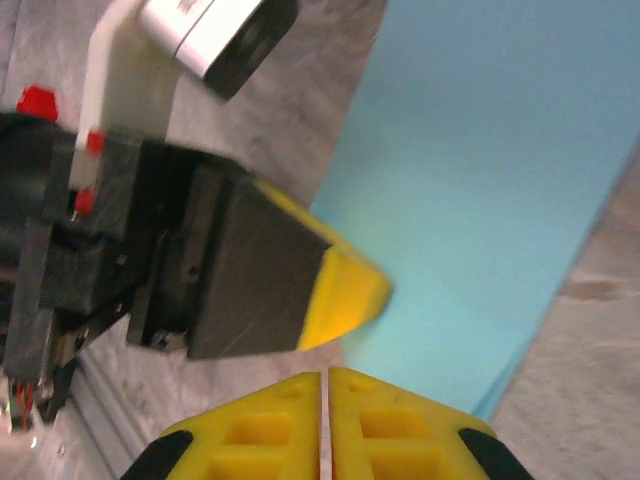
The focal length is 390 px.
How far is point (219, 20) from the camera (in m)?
0.103
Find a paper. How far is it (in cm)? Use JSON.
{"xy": [492, 127], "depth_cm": 12.8}
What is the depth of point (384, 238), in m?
0.151
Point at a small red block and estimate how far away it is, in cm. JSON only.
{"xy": [36, 102], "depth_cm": 36.2}
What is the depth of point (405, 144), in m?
0.147
